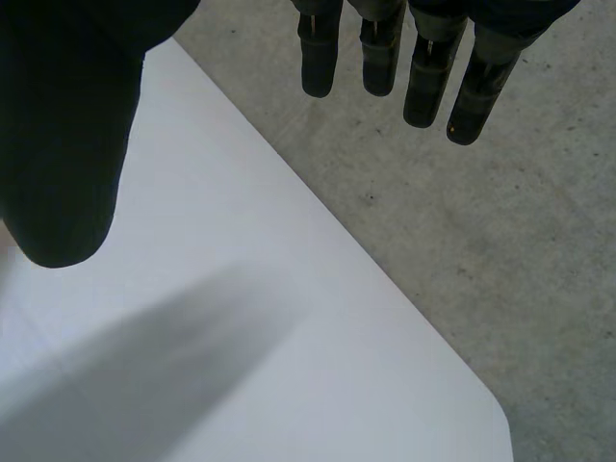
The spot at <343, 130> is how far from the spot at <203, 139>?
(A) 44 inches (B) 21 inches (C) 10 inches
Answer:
C
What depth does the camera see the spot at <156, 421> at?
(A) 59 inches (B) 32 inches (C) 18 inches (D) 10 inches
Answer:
D
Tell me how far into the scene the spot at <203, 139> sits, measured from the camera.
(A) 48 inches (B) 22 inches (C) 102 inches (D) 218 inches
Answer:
B
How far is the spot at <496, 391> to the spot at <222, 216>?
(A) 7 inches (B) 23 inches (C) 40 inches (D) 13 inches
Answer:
B
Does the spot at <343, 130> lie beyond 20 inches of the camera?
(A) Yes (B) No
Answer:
A
